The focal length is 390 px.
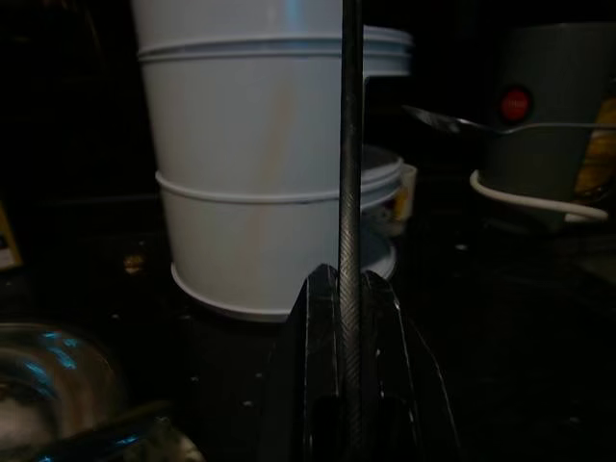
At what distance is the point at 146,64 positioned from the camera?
28.0 centimetres

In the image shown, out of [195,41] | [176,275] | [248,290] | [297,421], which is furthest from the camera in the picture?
[176,275]

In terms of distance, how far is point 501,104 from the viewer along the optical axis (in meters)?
0.500

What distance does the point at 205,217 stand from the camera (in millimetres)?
300

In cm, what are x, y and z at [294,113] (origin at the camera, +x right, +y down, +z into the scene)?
(-1.2, -7.7, 26.2)

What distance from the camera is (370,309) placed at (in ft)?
0.269

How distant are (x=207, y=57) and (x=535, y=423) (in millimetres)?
297

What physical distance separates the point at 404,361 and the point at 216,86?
9.08 inches

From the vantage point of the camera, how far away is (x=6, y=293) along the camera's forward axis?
0.374 meters

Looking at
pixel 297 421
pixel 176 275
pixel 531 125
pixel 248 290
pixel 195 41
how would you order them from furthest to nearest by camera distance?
pixel 531 125, pixel 176 275, pixel 248 290, pixel 195 41, pixel 297 421

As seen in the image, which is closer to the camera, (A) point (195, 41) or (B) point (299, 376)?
(B) point (299, 376)

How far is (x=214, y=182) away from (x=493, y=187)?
1.318ft

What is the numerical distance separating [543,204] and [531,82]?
14.5cm

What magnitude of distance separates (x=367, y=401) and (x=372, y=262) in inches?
11.35

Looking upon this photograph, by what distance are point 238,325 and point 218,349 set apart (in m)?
0.031

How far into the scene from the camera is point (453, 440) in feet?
0.204

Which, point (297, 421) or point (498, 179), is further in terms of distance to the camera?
point (498, 179)

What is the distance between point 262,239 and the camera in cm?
29.4

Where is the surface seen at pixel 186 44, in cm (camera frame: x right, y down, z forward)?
(-8.0, -11.7, 25.0)

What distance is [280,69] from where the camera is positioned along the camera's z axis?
9.90 inches

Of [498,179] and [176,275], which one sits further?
[498,179]

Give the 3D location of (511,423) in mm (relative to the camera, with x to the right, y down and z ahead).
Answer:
(116, 114, 229)

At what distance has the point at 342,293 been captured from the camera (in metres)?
0.086
